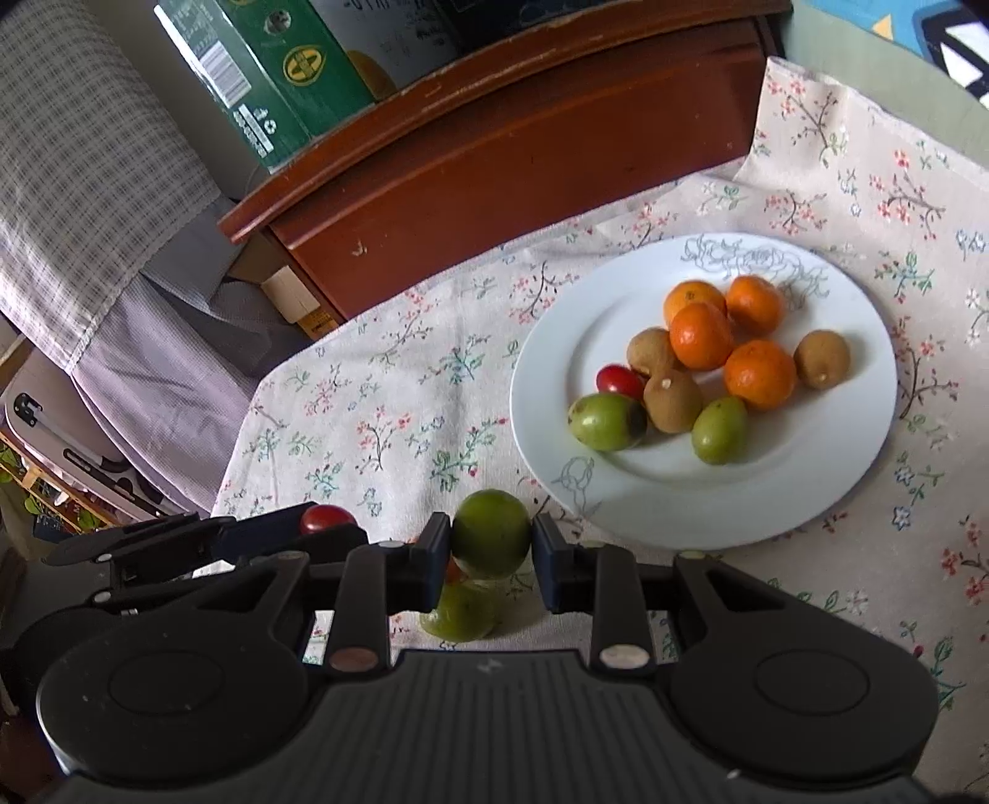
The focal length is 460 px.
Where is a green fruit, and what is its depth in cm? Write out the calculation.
Pixel: (606, 422)
Endpoints: (568, 422), (646, 422)
Size in pixels = 646 - 568 = 78 px
Real size ~ 3.6 cm
Distance from the camera = focal length * real size / size in pixels = 460 * 3.6 / 78 = 21.2 cm
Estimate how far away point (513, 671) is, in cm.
5.5
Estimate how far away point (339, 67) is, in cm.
23.8
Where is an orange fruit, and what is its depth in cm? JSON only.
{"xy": [698, 330], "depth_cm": 18.8}
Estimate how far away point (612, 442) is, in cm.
19.9
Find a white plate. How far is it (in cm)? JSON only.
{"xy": [811, 450], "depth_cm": 15.9}
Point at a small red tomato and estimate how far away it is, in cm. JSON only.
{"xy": [616, 378], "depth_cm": 21.7}
